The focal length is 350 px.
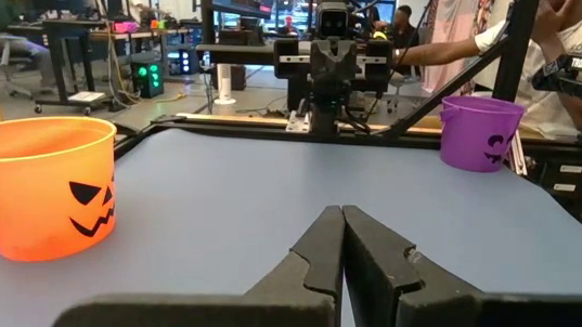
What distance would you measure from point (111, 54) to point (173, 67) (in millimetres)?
1133

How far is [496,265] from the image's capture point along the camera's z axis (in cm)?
37.1

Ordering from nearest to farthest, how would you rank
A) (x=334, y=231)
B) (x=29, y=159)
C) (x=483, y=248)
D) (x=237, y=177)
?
1. (x=334, y=231)
2. (x=29, y=159)
3. (x=483, y=248)
4. (x=237, y=177)

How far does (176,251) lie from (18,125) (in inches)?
9.42

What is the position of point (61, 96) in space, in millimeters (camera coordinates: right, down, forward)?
(-2813, -818, 4442)

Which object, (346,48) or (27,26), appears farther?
(27,26)

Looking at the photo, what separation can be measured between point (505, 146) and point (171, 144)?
640 millimetres

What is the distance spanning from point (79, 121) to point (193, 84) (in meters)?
5.555

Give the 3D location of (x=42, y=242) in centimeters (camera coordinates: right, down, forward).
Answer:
(-25.1, 8.0, 36.6)

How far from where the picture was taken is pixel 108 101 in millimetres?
4605

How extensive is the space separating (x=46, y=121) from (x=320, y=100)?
47.6 centimetres

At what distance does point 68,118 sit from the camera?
44.7cm

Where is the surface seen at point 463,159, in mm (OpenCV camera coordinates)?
(325, -7, 641)

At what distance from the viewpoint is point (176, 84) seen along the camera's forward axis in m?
5.731

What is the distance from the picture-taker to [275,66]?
579 millimetres

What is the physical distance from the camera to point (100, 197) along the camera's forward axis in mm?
390

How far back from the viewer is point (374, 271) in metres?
0.072

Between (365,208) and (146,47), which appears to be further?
(146,47)

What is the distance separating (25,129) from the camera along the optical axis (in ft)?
1.402

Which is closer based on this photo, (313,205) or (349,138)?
(313,205)

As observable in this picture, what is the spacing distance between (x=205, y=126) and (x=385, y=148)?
0.407 meters

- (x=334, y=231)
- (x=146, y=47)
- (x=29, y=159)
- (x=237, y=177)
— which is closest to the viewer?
(x=334, y=231)

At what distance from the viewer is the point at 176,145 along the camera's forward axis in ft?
2.361
